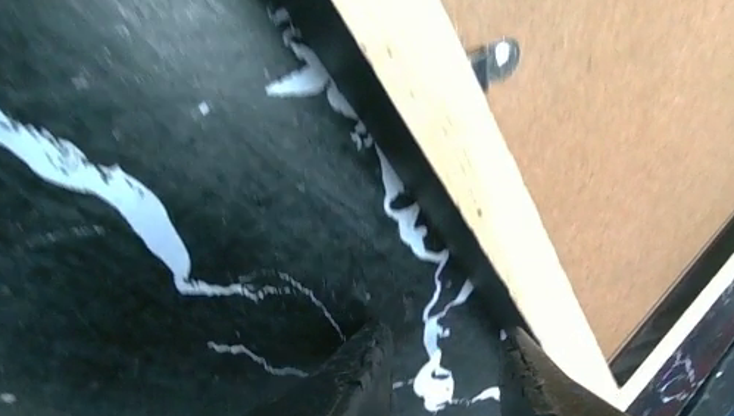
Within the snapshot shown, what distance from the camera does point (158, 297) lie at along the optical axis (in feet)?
0.376

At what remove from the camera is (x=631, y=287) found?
191 mm

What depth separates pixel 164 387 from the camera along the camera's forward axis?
0.122m

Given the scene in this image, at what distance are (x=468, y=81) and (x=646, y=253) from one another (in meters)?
0.110

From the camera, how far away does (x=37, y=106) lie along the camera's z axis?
9.4 cm

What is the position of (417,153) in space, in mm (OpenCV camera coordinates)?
(11, -11, 132)

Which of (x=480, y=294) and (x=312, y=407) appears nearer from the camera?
(x=312, y=407)

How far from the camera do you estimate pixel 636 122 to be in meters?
0.160

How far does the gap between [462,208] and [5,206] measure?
7.4 cm

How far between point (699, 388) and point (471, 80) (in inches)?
11.18

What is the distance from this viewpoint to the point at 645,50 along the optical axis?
15.1cm

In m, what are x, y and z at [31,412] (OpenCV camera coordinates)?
(-0.055, 0.034, 0.110)

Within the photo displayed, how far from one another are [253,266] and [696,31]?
12.7cm

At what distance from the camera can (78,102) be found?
0.316ft

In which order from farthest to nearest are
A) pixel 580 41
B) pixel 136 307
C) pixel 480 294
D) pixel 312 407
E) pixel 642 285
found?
pixel 642 285 > pixel 480 294 > pixel 580 41 > pixel 136 307 > pixel 312 407

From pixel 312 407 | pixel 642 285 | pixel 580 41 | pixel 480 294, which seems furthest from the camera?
pixel 642 285

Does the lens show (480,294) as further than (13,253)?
Yes

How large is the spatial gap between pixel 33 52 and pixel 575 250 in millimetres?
129

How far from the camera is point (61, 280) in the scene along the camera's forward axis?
0.343 feet

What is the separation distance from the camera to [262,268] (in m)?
0.124

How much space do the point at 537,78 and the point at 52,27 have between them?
0.089 m

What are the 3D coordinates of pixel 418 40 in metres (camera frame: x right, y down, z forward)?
(0.008, -0.025, 0.099)

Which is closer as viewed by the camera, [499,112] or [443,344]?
[499,112]
